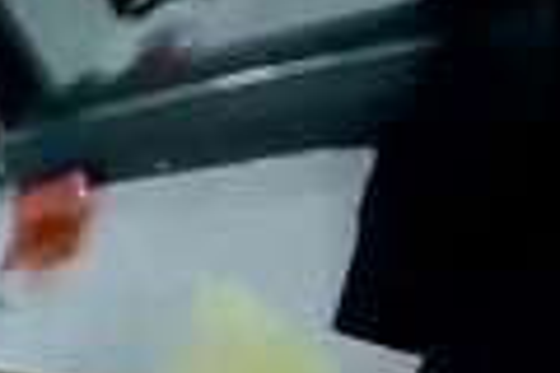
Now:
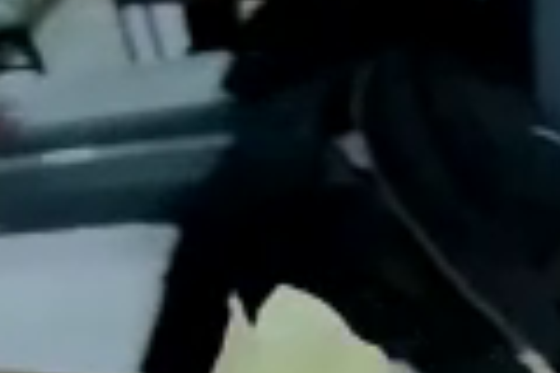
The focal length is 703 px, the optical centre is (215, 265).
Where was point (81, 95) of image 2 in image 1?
[255, 14]
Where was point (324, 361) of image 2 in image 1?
moved
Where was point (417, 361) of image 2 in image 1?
out of view
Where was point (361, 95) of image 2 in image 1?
out of view
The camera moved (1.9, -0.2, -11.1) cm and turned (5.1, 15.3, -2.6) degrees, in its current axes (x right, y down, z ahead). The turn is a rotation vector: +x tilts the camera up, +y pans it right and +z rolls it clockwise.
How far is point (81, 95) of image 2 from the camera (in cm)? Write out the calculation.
In image 1: (255, 14)
Lens distortion: too large to triangulate
Estimated depth ≈ 105.8 cm
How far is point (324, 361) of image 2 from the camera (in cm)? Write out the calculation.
In image 1: it moved, so can't triangulate
Estimated depth ≈ 12.1 cm
